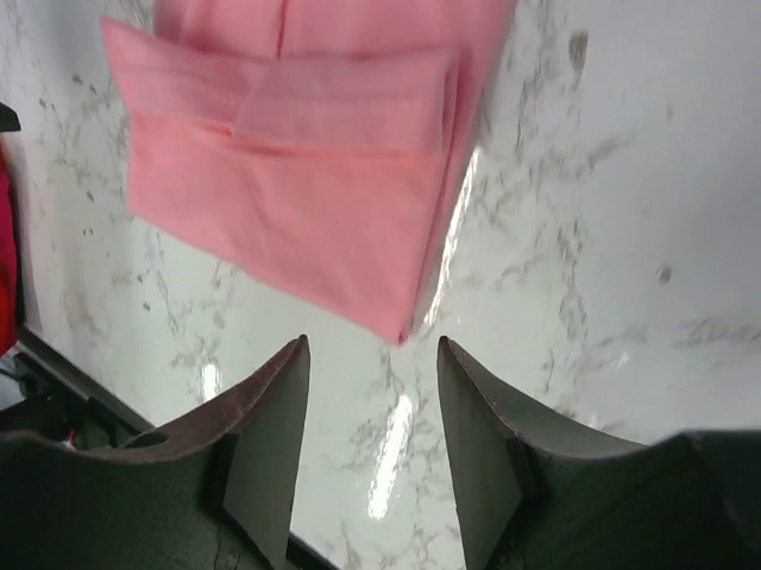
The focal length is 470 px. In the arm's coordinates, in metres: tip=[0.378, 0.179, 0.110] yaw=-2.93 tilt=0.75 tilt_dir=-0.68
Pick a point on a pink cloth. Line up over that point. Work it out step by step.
Pink cloth: pixel (300, 127)
Where the gripper would land: (474, 275)
Gap right in the picture ≈ -0.074 m
Gap up in the picture ≈ 0.070 m
Picture right, in the arm's axes = (cos(yaw), sin(yaw)) = (cos(-2.93), sin(-2.93)) = (-0.978, -0.210)
Picture up, in the arm's axes = (-sin(yaw), cos(yaw)) = (0.210, -0.978)
Move = gap right × picture right + gap up × picture up = -0.074 × (-0.978, -0.210) + 0.070 × (0.210, -0.978) = (0.087, -0.053) m
Target = tip + move = (0.378, 0.179) + (0.087, -0.053) = (0.465, 0.126) m
Distance to move = √(0.087² + (-0.053)²) = 0.102 m
Already lined up (within 0.02 m)? 0.102 ≥ 0.02, so no
